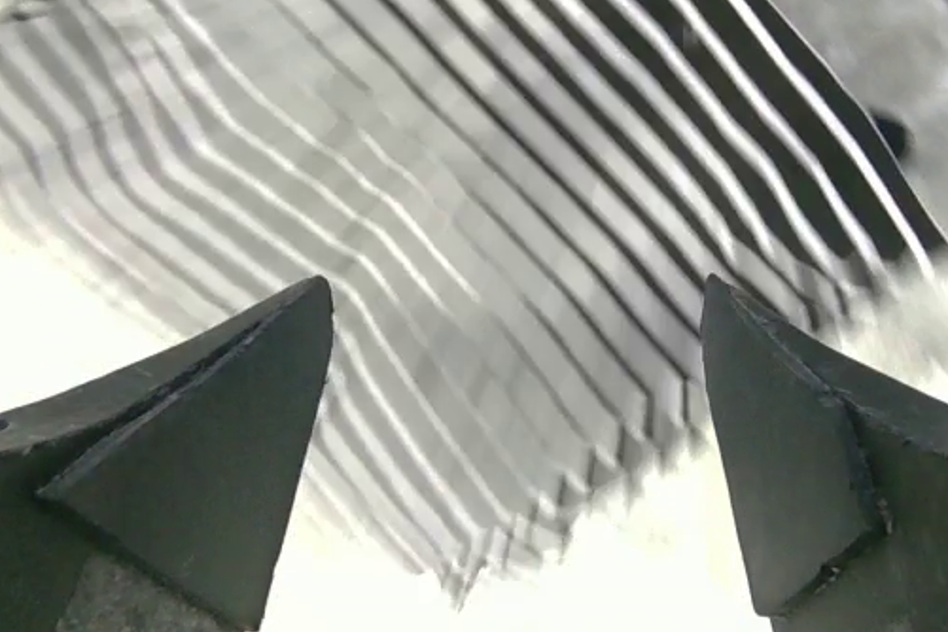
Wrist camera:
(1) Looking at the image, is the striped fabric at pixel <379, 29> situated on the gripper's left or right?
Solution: left
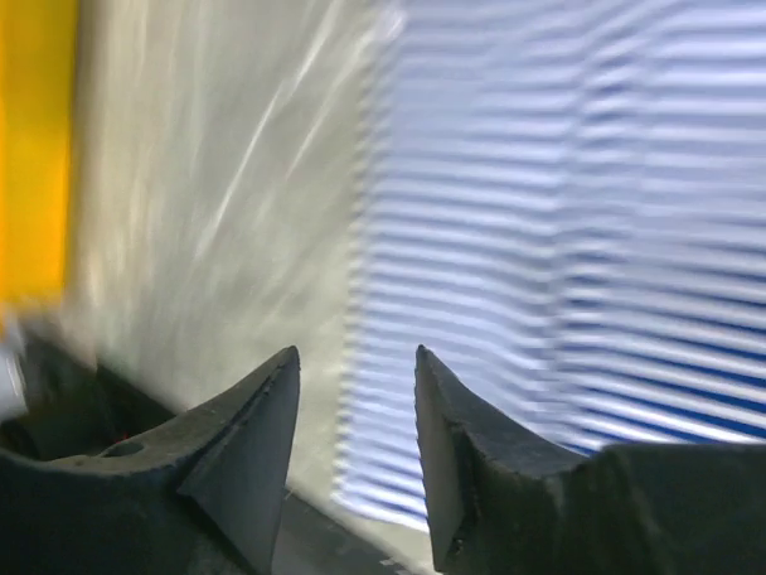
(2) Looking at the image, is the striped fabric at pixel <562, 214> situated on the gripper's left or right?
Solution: right
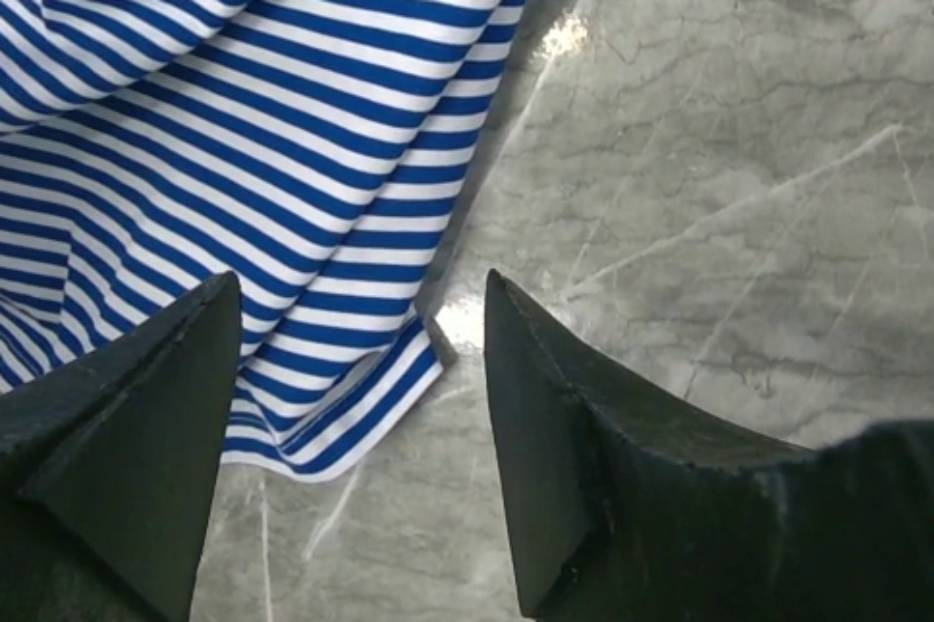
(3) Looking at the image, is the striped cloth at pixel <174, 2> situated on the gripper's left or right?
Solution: left
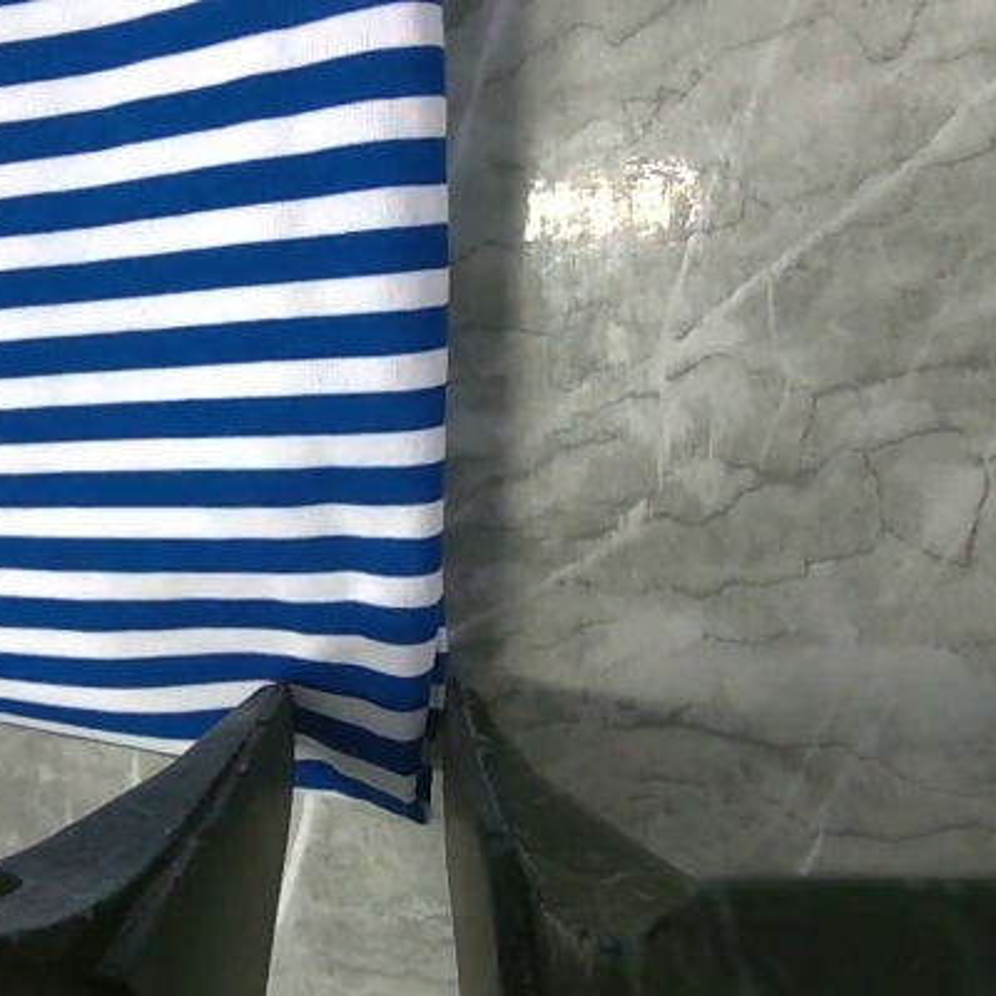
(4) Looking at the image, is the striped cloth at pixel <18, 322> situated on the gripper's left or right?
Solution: left
